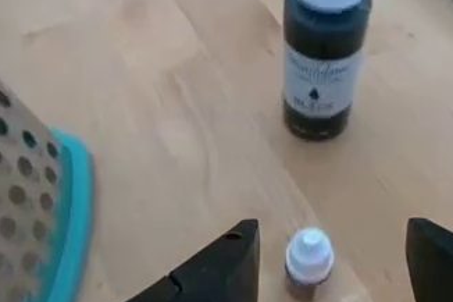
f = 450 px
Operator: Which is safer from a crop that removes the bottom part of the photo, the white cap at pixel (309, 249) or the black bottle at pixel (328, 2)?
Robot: The black bottle
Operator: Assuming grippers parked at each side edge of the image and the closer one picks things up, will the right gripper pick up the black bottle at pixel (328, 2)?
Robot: Yes
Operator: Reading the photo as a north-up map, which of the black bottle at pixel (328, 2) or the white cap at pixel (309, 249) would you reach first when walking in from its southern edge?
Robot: The white cap
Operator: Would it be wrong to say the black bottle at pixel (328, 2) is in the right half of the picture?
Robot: No
